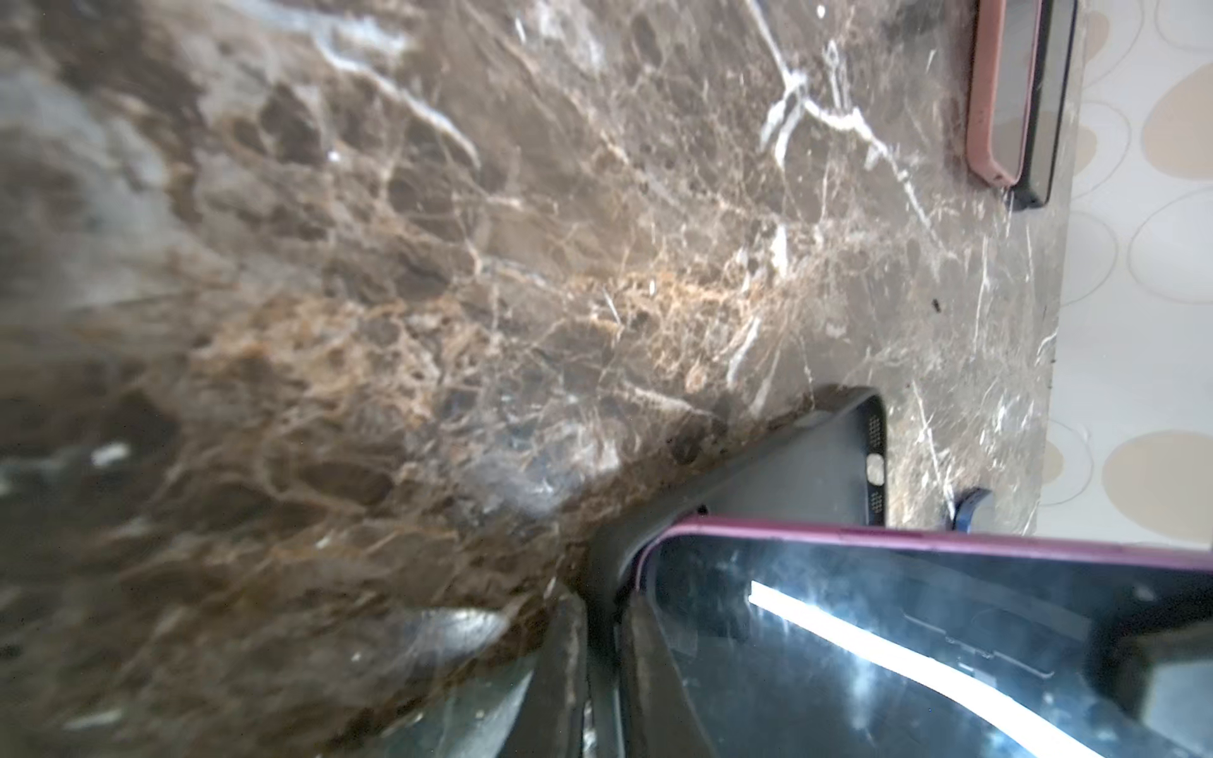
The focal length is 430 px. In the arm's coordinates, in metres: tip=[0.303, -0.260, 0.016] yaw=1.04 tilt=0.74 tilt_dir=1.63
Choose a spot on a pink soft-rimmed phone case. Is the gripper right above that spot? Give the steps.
Pink soft-rimmed phone case: at (1000, 175)
Going straight down, the gripper lands at: (597, 624)
Gap right in the image ≈ 0.290 m
Gap up in the image ≈ 0.148 m
Image right, in the arm's axes = (cos(yaw), sin(yaw)) = (cos(1.04), sin(1.04)) = (0.506, 0.862)
Image up, in the arm's axes = (-sin(yaw), cos(yaw)) = (-0.862, 0.506)
Move = gap right * image right + gap up * image up = 0.290 * (0.506, 0.862) + 0.148 * (-0.862, 0.506) = (0.019, 0.325) m
Goal = tip + move = (0.303, -0.260) + (0.019, 0.325) = (0.322, 0.065) m
Length of the move = sqrt(0.019^2 + 0.325^2) = 0.326 m
Lined up (within 0.02 m)? 0.326 >= 0.02, so no
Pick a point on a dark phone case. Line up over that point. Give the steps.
Dark phone case: at (1046, 64)
Going straight down, the gripper lands at: (597, 624)
Gap right in the image ≈ 0.363 m
Gap up in the image ≈ 0.228 m
Image right, in the arm's axes = (cos(yaw), sin(yaw)) = (cos(1.04), sin(1.04)) = (0.506, 0.862)
Image up, in the arm's axes = (-sin(yaw), cos(yaw)) = (-0.862, 0.506)
Move = gap right * image right + gap up * image up = 0.363 * (0.506, 0.862) + 0.228 * (-0.862, 0.506) = (-0.013, 0.428) m
Goal = tip + move = (0.303, -0.260) + (-0.013, 0.428) = (0.290, 0.168) m
Length of the move = sqrt((-0.013)^2 + 0.428^2) = 0.428 m
Lined up before the move (within 0.02 m)? 0.428 >= 0.02, so no
